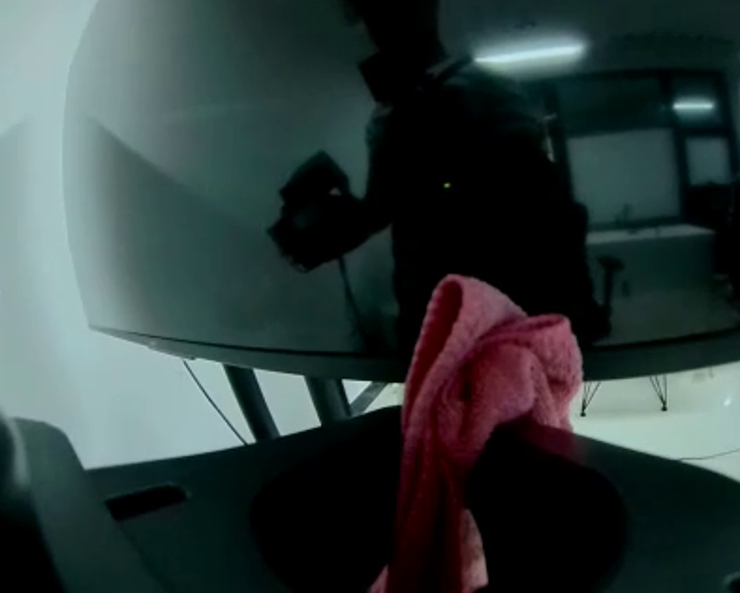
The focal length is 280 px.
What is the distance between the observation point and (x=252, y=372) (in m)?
0.507

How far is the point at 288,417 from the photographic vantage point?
1.317 meters

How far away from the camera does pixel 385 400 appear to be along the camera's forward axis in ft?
5.946

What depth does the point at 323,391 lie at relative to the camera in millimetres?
394

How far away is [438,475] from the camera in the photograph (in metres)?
0.091

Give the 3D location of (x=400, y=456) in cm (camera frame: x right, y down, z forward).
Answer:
(0.9, 5.8, 9.6)

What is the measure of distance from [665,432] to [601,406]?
0.359 m

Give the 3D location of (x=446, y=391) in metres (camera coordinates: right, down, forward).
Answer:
(0.024, 0.032, 0.089)

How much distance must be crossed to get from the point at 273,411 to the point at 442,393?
52.71 inches

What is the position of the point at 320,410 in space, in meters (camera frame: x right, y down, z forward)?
(-0.074, 0.160, 0.402)

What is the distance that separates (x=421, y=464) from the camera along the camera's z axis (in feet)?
0.300

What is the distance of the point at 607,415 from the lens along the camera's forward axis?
3.387 ft

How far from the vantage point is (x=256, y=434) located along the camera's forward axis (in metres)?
0.514

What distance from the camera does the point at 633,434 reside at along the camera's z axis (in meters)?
0.915
